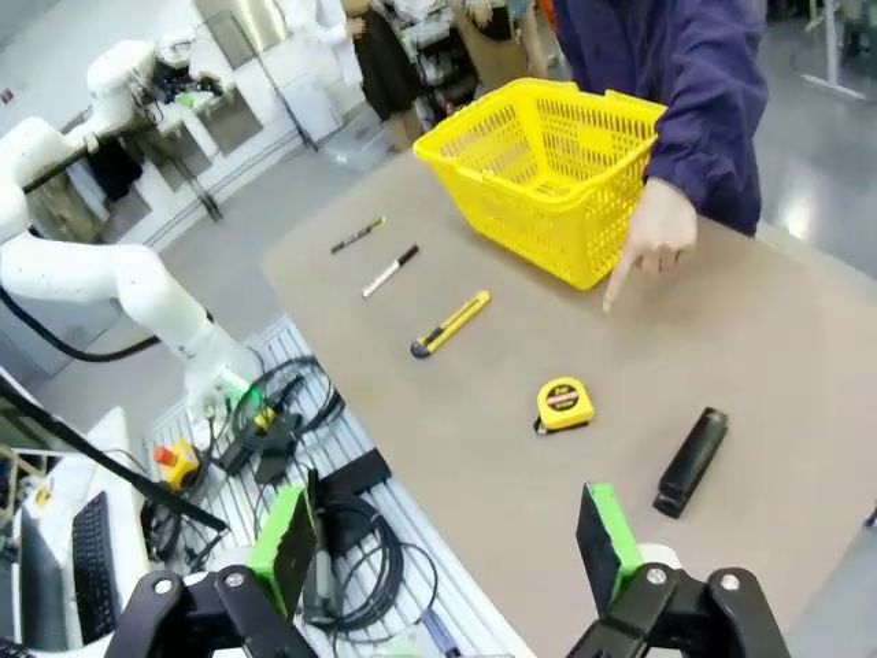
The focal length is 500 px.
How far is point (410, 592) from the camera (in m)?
0.644
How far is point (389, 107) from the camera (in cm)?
226.9
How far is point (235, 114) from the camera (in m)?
3.769
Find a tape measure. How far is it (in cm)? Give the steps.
Location: (562, 403)
Edge pixels: (536, 405), (592, 405)
Size in the image = 592 - 536 = 56 px
True size ≈ 6.6 cm
Distance = focal length · true size / size in the image = 500 · 6.6 / 56 = 58.9 cm
